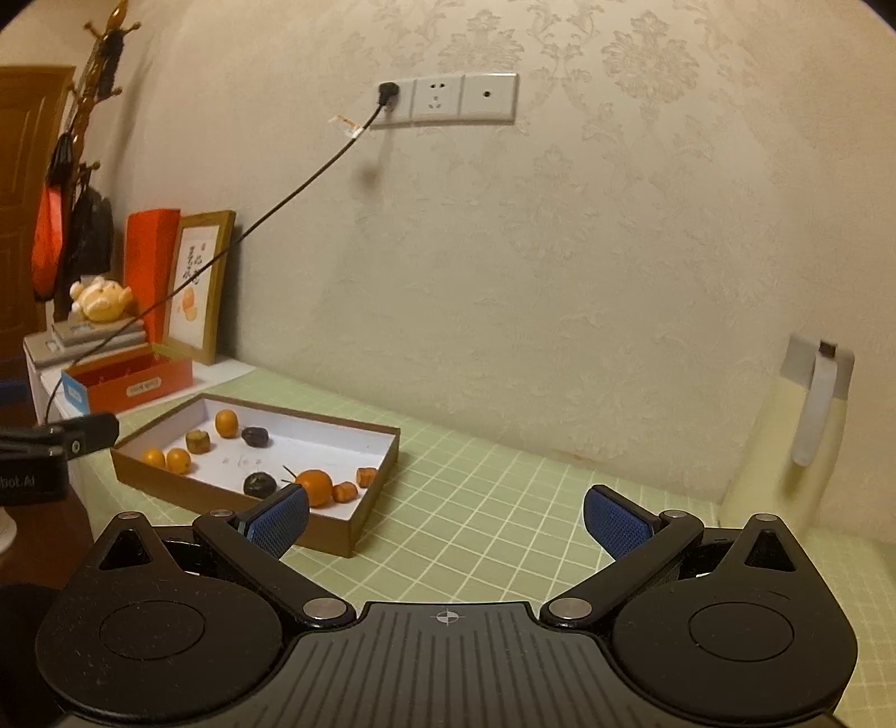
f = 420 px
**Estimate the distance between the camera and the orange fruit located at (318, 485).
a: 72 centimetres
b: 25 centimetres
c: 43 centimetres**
c

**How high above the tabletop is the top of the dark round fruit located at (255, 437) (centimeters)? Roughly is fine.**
2 centimetres

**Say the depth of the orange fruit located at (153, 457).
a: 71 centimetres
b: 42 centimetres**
b

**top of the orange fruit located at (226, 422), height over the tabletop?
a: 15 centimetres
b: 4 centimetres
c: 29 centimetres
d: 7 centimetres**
b

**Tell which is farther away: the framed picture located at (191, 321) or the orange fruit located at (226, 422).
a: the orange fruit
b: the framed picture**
b

